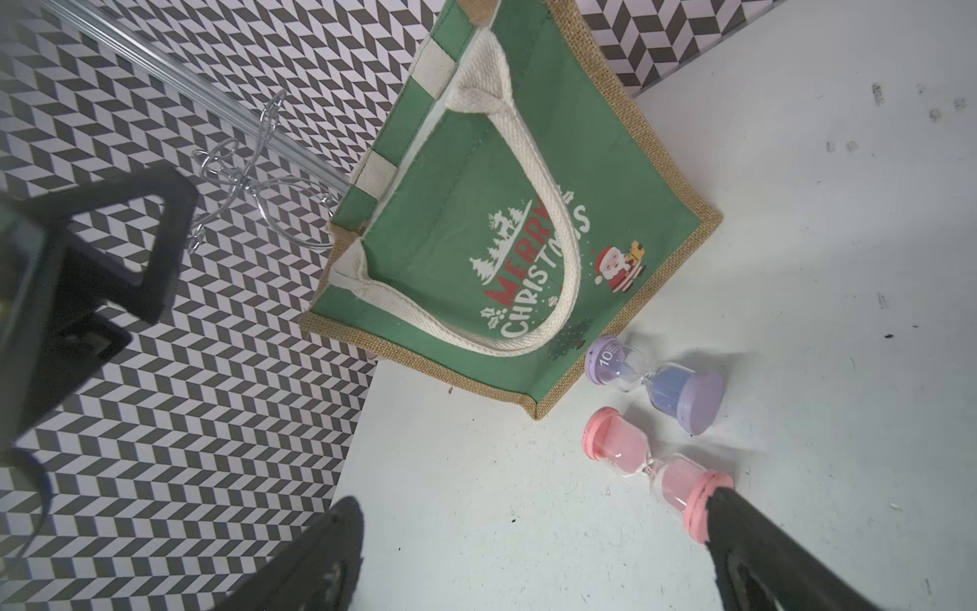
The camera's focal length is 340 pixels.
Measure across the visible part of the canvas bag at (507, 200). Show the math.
Actual span ≈ 32.2 cm
Edge pixels: (378, 134), (665, 281)
Apparent span = √((665 - 378)² + (281 - 134)²) = 322 px
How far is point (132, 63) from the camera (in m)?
0.59
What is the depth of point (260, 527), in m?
0.65
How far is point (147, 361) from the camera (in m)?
0.56
